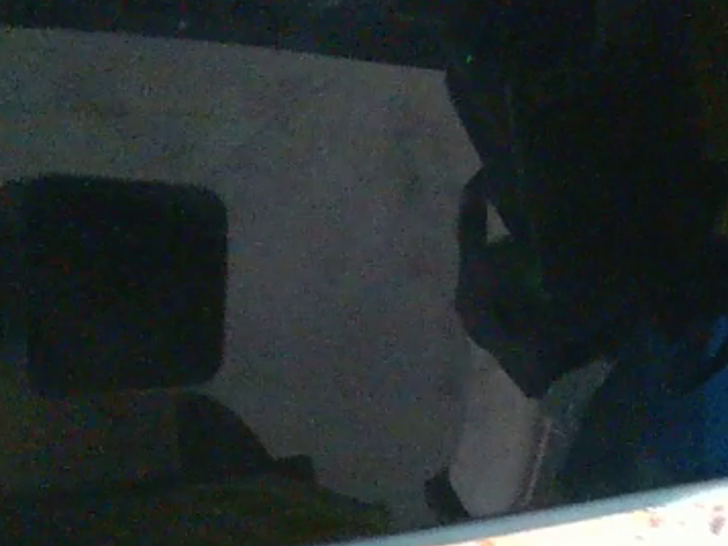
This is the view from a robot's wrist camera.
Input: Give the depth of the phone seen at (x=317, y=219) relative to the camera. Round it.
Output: The camera is 10 centimetres from the phone seen at (x=317, y=219).
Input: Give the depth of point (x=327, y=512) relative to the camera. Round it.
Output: The camera is 9 centimetres from point (x=327, y=512).
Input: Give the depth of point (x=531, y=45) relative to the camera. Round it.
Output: The camera is 10 centimetres from point (x=531, y=45).
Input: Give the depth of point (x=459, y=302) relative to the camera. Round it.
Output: The camera is 10 centimetres from point (x=459, y=302).
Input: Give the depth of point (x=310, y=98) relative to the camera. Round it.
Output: The camera is 10 centimetres from point (x=310, y=98).
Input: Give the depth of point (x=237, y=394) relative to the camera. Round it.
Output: The camera is 9 centimetres from point (x=237, y=394).
